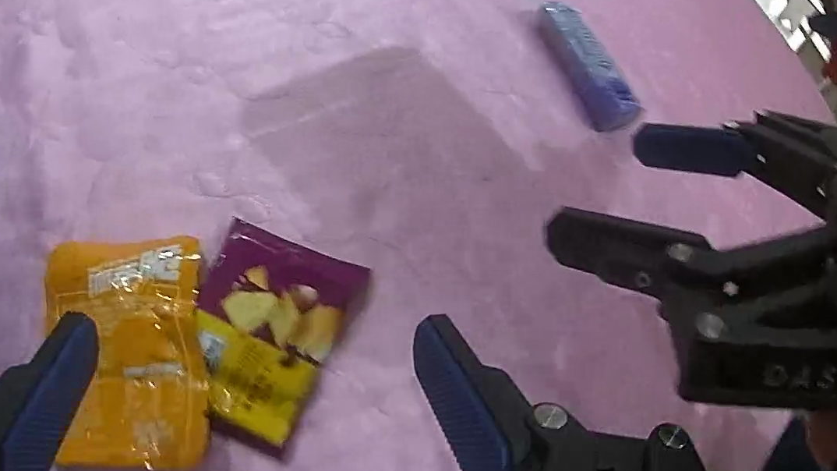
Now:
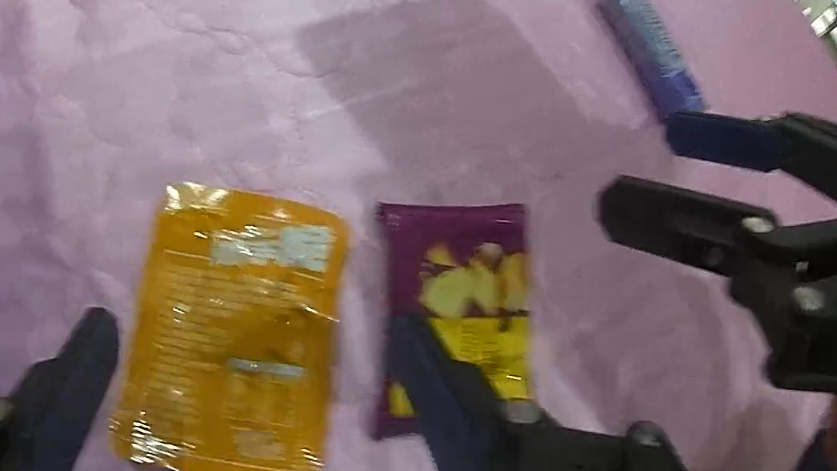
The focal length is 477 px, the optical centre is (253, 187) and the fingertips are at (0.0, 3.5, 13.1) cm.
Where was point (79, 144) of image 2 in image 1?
[69, 160]
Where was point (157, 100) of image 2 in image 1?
[135, 122]
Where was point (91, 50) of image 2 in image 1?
[80, 82]
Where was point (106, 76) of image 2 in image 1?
[93, 104]
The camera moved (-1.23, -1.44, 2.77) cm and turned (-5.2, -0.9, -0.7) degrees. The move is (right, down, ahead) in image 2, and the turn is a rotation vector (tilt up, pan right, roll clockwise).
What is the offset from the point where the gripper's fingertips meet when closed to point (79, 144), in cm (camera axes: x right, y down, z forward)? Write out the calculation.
In image 1: (69, 160)
Lens distortion: small
Corrected for the turn = (69, 160) rotated by (5.2, 0.9, 0.7) degrees = (76, 114)
Disparity in y = 114 − 144 = -30 px
Pixels from centre = 114 − 187 = -73 px
Depth = (focal length × move down − pixels from centre × move ahead) / disparity = (477 × (-1.44) − (-73) × 2.77) / (-30) = (-686.88 − (-202.21)) / (-30) = -484.67 / (-30) = 16.2 cm
Right of the camera ≈ -6.2 cm
Down from the camera ≈ -1.5 cm
From the fingertips = (right, down, depth) − fingertips = (-6.2, -1.5, 16.2) − (0.0, 3.5, 13.1) = (-6.2, -5.0, 3.1) cm
Is that point where the fingertips would close? no
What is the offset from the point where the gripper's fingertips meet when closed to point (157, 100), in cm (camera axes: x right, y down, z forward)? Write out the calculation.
In image 1: (135, 122)
Lens distortion: small
Corrected for the turn = (135, 122) rotated by (5.2, 0.9, 0.7) degrees = (142, 76)
Disparity in y = 76 − 100 = -24 px
Pixels from centre = 76 − 187 = -111 px
Depth = (focal length × move down − pixels from centre × move ahead) / disparity = (477 × (-1.44) − (-111) × 2.77) / (-24) = (-686.88 − (-307.47)) / (-24) = -379.41 / (-24) = 15.8 cm
Right of the camera = (x − centre x) × depth / focal length = (157 − 253) × 15.8 / 477 = -3.2 cm
Down from the camera = (y − centre y) × depth / focal length = (100 − 187) × 15.8 / 477 = -2.9 cm
From the fingertips = (right, down, depth) − fingertips = (-3.2, -2.9, 15.8) − (0.0, 3.5, 13.1) = (-3.2, -6.4, 2.7) cm
Is that point where the fingertips would close? no
